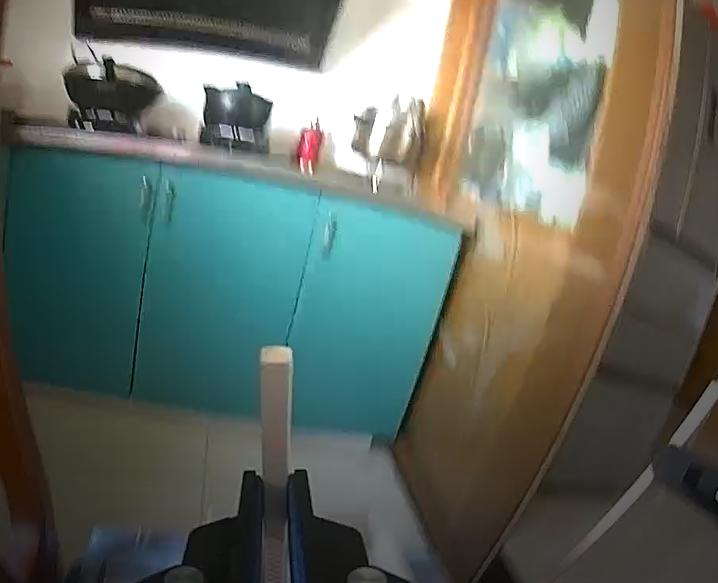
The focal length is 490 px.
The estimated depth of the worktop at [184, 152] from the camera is 1.11 m.
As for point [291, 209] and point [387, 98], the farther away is point [387, 98].
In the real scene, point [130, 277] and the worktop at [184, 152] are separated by 0.35 m, point to point.
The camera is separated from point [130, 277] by 1.16 m.
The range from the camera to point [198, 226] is 1.17 m.
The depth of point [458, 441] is 1.22 m.
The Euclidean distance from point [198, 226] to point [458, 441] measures 0.86 m.
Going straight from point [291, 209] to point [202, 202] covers 0.23 m.
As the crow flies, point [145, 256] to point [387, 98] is 1.04 m.
